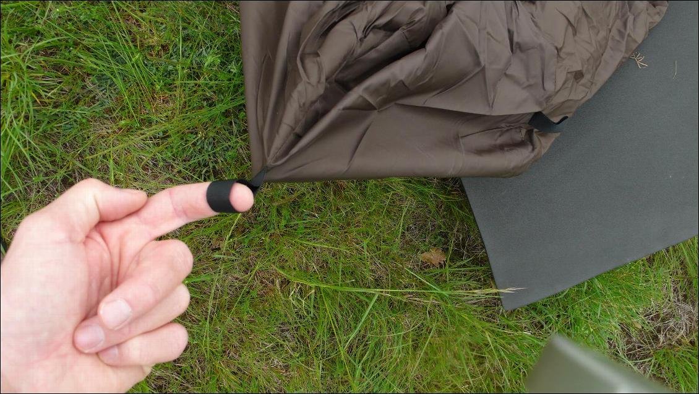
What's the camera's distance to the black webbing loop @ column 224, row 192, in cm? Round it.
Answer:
30 cm
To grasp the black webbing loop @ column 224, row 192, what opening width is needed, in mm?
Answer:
19 mm
